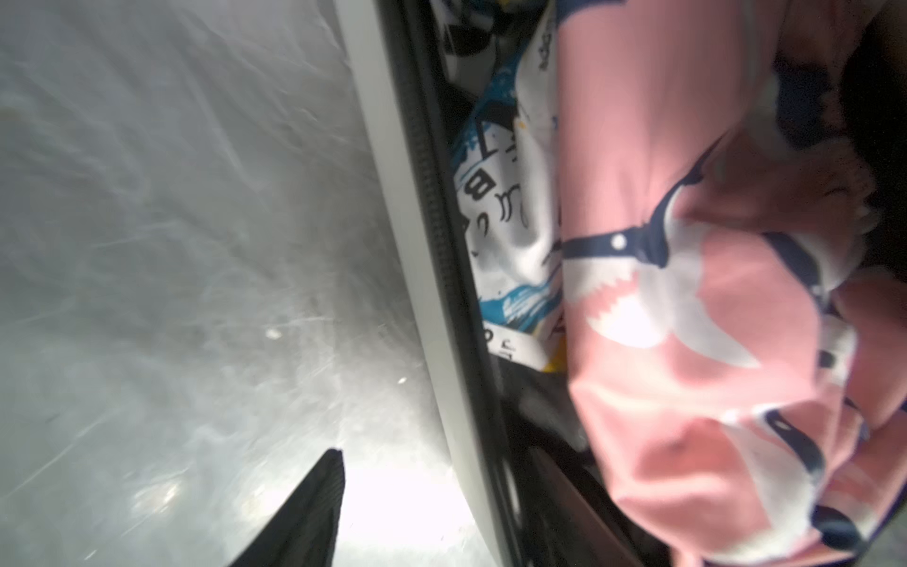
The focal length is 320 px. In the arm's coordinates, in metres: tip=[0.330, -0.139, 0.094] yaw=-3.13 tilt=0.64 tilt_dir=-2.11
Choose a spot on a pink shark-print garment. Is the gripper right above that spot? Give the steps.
Pink shark-print garment: at (738, 349)
Going straight down, the gripper lands at: (378, 396)
Gap right in the image ≈ 0.066 m
Gap up in the image ≈ 0.034 m
Image right, in the arm's axes = (cos(yaw), sin(yaw)) = (cos(-3.13), sin(-3.13)) = (-1.000, -0.012)
Image up, in the arm's axes = (-sin(yaw), cos(yaw)) = (0.012, -1.000)
Move = gap right × image right + gap up × image up = 0.066 × (-1.000, -0.012) + 0.034 × (0.012, -1.000) = (-0.066, -0.035) m
Goal = tip + move = (0.330, -0.139) + (-0.066, -0.035) = (0.264, -0.174) m
Length of the move = √((-0.066)² + (-0.035)²) = 0.075 m
Lined up (within 0.02 m)? 0.075 ≥ 0.02, so no
